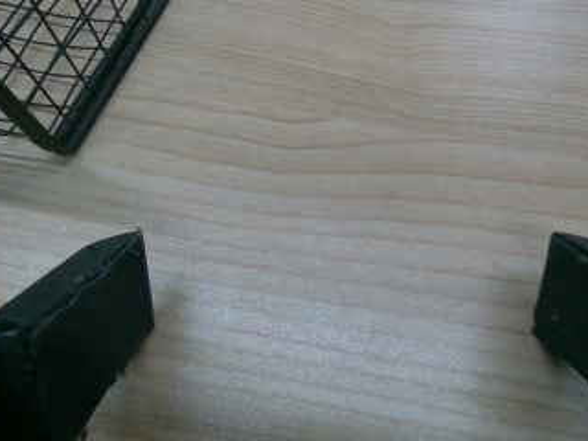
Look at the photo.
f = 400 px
distance camera pixel (72, 219)

4.4 inches

Does pixel (452, 296) or pixel (447, 26) sit farther from the camera?

Pixel (447, 26)

What's the depth to pixel (162, 274)?

4.0 inches

So how far away from us is pixel (419, 410) in this picture?

3.4 inches

How far are pixel (236, 125) and pixel (162, 274) from each other?

2.0 inches

